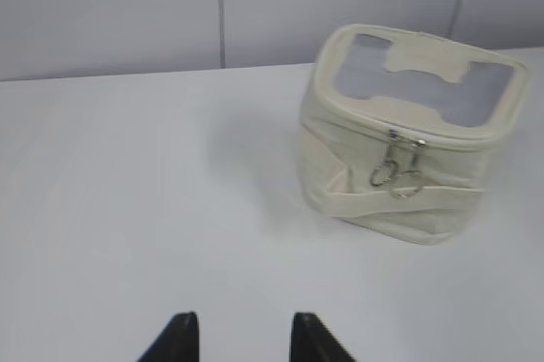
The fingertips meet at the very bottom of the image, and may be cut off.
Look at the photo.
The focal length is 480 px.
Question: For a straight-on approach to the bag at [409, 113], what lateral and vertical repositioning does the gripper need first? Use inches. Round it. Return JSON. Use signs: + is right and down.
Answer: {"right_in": 5, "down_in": -1}

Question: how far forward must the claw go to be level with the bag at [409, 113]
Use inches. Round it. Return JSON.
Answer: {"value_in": 12}

